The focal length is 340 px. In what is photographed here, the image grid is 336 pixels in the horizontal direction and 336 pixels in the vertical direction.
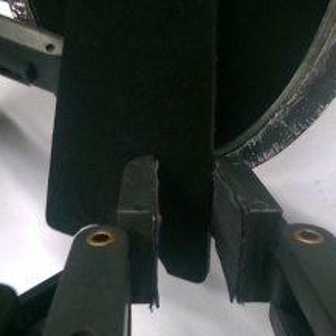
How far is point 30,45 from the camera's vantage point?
0.393ft

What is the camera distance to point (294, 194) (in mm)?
143

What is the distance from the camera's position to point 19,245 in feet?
0.550

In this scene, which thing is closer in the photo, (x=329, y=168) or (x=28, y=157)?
(x=329, y=168)

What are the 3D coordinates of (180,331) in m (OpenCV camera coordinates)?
(0.004, 0.060, 0.125)

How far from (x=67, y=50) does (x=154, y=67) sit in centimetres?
3.3

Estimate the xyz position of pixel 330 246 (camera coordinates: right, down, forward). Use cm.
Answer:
(3.1, 1.5, 6.6)

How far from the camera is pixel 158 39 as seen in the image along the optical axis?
0.355 feet

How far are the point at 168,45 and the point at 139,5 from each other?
1.6 cm

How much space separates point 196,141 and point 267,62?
0.030 metres

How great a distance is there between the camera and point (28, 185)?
0.190 m

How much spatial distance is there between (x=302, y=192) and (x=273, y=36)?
7.4 cm

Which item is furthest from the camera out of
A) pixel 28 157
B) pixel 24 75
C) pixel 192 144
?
pixel 28 157

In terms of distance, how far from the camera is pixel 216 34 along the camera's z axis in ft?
0.344

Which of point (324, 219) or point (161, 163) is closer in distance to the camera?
point (161, 163)

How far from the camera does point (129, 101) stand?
0.114 m

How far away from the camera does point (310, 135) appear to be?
158 mm
